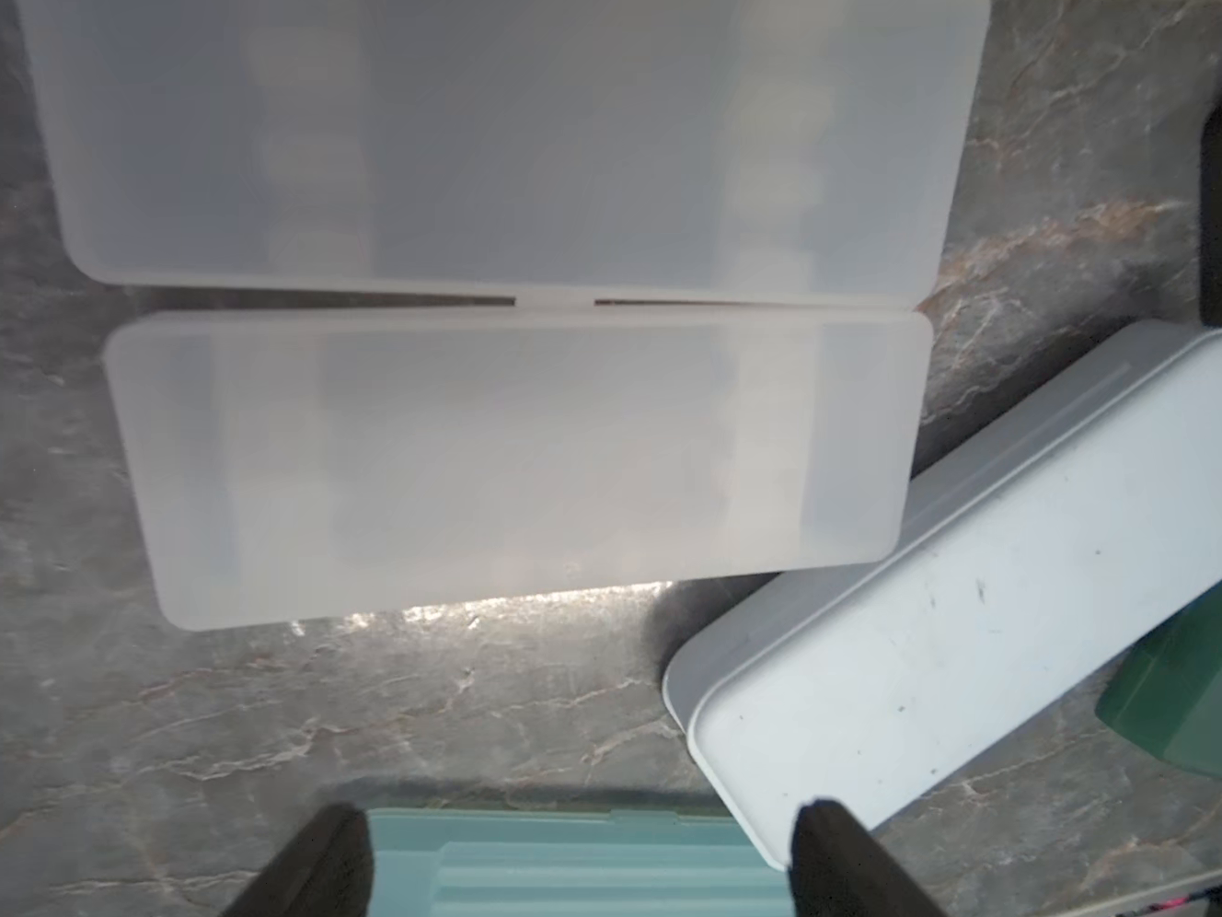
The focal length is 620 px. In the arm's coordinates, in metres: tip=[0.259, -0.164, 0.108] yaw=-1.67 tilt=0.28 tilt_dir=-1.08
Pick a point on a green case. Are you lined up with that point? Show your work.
Green case: at (1216, 691)
Where the gripper would land: (505, 598)
Error right in the image ≈ 0.263 m
Error up in the image ≈ -0.065 m
Image right, in the arm's axes = (cos(yaw), sin(yaw)) = (cos(-1.67), sin(-1.67)) = (-0.099, -0.995)
Image up, in the arm's axes = (-sin(yaw), cos(yaw)) = (0.995, -0.099)
Move = error right * image right + error up * image up = 0.263 * (-0.099, -0.995) + (-0.065) * (0.995, -0.099) = (-0.091, -0.255) m
Target = tip + move = (0.259, -0.164) + (-0.091, -0.255) = (0.168, -0.419) m
Length of the move = sqrt((-0.091)^2 + (-0.255)^2) = 0.271 m
Lined up (within 0.02 m)? 0.271 >= 0.02, so no
